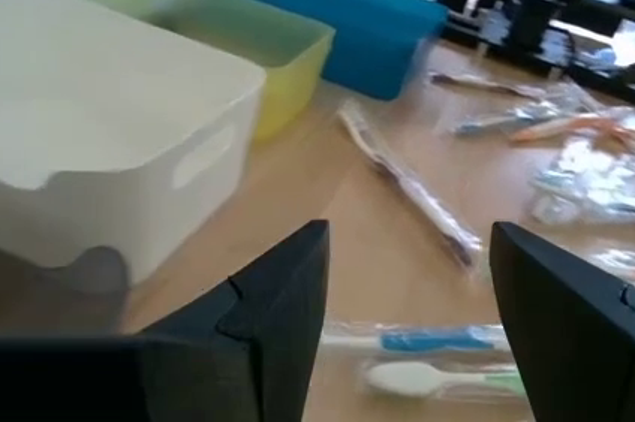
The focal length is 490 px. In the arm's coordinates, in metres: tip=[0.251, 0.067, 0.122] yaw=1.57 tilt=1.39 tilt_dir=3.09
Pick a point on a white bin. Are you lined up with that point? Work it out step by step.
White bin: pixel (68, 120)
Spot straight below the gripper: below the image
Offset right in the image ~ -0.191 m
Offset up in the image ~ 0.218 m
Image right, in the arm's axes = (cos(yaw), sin(yaw)) = (cos(1.57), sin(1.57)) = (0.001, 1.000)
Image up, in the arm's axes = (-sin(yaw), cos(yaw)) = (-1.000, 0.001)
Move = offset right * image right + offset up * image up = -0.191 * (0.001, 1.000) + 0.218 * (-1.000, 0.001) = (-0.218, -0.191) m
Target = tip + move = (0.251, 0.067) + (-0.218, -0.191) = (0.033, -0.124) m
Distance to move = sqrt((-0.218)**2 + (-0.191)**2) = 0.290 m
Lined up (within 0.02 m)? 0.290 >= 0.02, so no
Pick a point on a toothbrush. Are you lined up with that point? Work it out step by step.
Toothbrush: pixel (411, 379)
Spot straight below the gripper: below the image
Offset right in the image ~ 0.043 m
Offset up in the image ~ 0.054 m
Image right, in the arm's axes = (cos(yaw), sin(yaw)) = (cos(1.57), sin(1.57)) = (0.001, 1.000)
Image up, in the arm's axes = (-sin(yaw), cos(yaw)) = (-1.000, 0.001)
Move = offset right * image right + offset up * image up = 0.043 * (0.001, 1.000) + 0.054 * (-1.000, 0.001) = (-0.054, 0.043) m
Target = tip + move = (0.251, 0.067) + (-0.054, 0.043) = (0.197, 0.110) m
Distance to move = sqrt((-0.054)**2 + 0.043**2) = 0.069 m
Lined up (within 0.02 m)? 0.069 >= 0.02, so no
